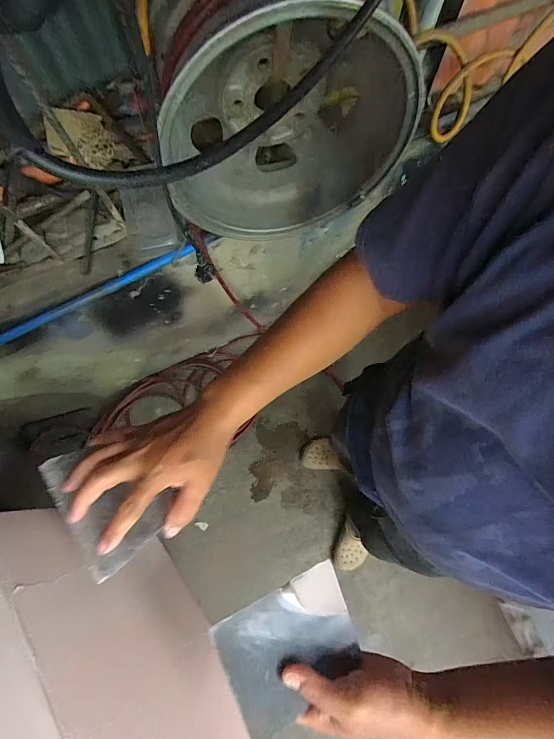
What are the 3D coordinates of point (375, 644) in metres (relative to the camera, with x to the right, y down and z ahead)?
(0.357, 1.014, 1.297)

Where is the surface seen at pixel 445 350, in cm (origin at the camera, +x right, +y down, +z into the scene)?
(14.2, -1.4, 32.2)

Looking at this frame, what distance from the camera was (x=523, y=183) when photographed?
0.225 meters

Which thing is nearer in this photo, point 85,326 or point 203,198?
point 203,198

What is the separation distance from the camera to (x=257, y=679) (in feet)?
1.009

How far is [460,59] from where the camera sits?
85.3 centimetres

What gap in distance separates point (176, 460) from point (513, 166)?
337mm

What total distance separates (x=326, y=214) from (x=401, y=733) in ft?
2.513

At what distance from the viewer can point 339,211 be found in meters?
0.753

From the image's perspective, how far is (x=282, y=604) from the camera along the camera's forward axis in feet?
1.124

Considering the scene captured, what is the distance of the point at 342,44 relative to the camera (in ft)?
1.798

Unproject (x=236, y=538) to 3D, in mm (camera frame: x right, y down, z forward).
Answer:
(-170, 678, 1413)

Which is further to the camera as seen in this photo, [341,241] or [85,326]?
[341,241]

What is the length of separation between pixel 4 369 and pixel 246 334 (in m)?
0.875

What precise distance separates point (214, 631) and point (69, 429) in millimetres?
1449

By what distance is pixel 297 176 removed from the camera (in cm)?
78.7

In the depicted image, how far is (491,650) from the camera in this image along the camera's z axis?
4.243 feet

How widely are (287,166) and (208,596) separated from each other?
55.77 inches

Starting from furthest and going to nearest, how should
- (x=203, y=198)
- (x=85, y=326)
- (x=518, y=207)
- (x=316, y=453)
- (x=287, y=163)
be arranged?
(x=316, y=453), (x=85, y=326), (x=287, y=163), (x=203, y=198), (x=518, y=207)

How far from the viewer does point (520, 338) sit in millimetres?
244

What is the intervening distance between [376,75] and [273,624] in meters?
0.785

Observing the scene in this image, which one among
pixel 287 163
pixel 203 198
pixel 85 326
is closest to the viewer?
pixel 203 198

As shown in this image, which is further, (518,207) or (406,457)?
(406,457)
